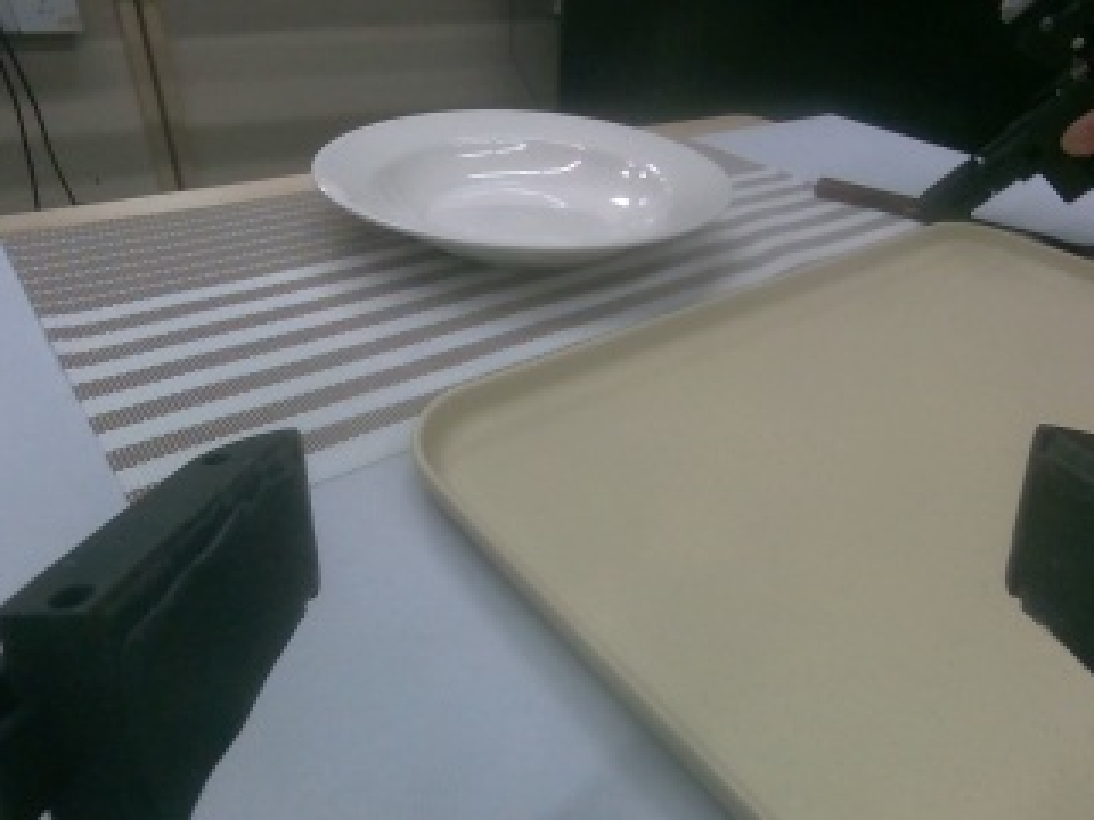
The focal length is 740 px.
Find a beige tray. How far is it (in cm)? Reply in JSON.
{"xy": [733, 480], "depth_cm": 23.7}
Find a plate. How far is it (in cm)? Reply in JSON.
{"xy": [531, 189], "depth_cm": 43.5}
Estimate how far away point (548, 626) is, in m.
0.19
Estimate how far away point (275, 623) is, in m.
0.08
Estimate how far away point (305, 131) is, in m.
1.48
